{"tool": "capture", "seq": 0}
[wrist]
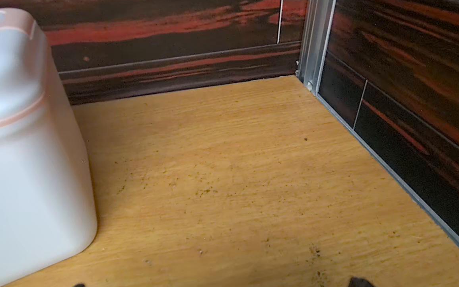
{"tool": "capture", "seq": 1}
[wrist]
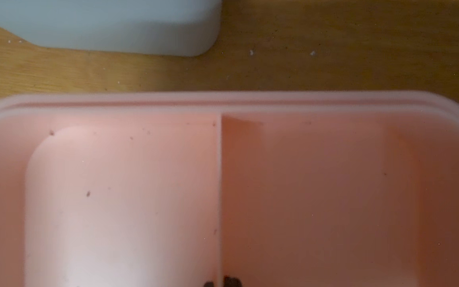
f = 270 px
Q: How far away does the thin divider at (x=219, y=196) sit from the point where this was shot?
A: 9.7 cm.
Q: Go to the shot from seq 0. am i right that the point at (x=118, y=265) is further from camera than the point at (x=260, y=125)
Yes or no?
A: No.
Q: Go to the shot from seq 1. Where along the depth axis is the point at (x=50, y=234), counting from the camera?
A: 10.5 cm.
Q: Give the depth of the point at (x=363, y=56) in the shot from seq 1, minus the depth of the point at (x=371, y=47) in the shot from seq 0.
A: -16.9 cm.
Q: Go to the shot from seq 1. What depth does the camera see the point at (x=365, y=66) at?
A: 21.1 cm.
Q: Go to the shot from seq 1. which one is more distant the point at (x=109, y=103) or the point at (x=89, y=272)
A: The point at (x=89, y=272).
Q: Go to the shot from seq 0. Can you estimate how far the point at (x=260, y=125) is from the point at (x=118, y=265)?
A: 23.5 cm.
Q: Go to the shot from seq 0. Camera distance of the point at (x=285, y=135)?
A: 35.3 cm.
